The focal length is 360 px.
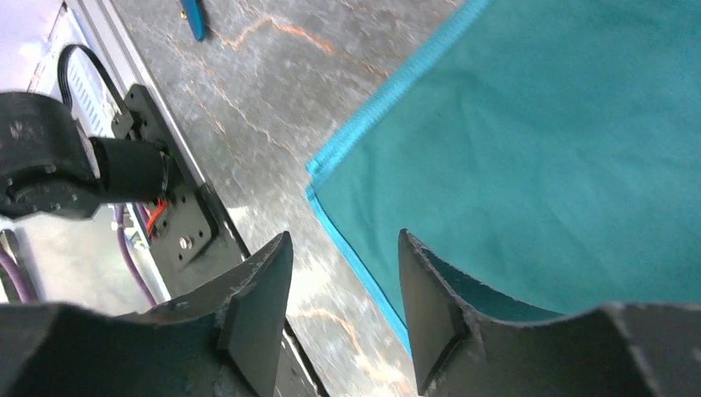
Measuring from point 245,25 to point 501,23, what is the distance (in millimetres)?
211

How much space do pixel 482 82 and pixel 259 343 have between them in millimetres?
188

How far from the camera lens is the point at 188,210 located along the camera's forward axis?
0.338 metres

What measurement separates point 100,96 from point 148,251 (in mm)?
202

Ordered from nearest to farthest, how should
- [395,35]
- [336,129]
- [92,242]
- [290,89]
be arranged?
[395,35], [336,129], [290,89], [92,242]

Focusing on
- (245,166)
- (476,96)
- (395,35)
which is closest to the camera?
(476,96)

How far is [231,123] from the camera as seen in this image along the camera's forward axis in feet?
1.047

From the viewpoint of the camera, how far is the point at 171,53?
0.361 metres

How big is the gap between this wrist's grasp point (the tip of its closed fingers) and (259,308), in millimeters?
63

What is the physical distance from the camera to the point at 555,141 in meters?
0.192

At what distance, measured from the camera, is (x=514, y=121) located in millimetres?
201

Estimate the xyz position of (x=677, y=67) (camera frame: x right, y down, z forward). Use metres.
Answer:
(0.154, -0.062, 0.166)

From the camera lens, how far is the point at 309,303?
281 mm

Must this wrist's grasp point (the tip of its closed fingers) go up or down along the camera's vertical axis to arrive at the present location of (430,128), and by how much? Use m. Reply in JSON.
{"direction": "up", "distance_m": 0.062}

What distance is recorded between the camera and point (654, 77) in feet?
0.558

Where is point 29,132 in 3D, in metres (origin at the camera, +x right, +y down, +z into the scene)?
(-0.221, -0.046, 0.245)

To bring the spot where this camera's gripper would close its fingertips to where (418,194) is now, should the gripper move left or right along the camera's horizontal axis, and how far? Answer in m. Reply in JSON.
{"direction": "right", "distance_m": 0.047}

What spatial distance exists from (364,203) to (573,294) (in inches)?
5.27

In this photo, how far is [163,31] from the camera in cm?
36.6

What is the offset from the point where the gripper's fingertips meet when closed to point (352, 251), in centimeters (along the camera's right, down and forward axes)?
(0.4, 2.0, 10.8)

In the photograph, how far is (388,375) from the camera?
0.248 m

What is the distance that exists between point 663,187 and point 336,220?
18.7cm

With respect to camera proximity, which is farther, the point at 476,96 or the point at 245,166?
the point at 245,166

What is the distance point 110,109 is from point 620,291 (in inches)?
19.79

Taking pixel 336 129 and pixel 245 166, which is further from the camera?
pixel 245 166

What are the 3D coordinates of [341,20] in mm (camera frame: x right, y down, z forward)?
(-5, -130, 258)

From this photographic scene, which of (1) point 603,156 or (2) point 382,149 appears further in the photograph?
(2) point 382,149
